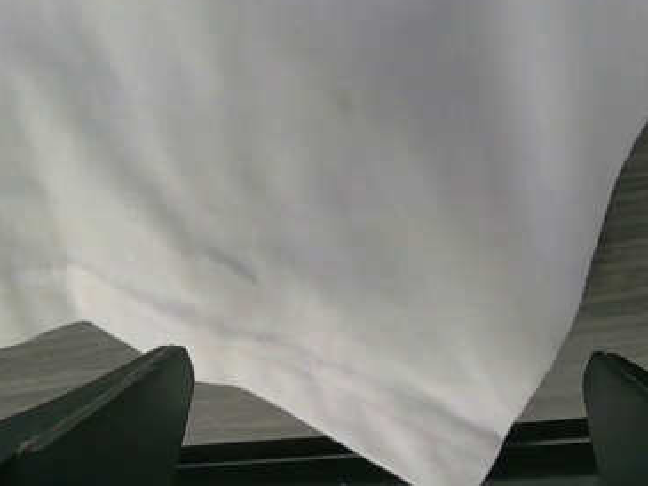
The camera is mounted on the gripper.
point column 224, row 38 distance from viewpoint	15.4cm
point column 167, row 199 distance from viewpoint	17.8cm
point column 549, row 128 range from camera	14.1cm
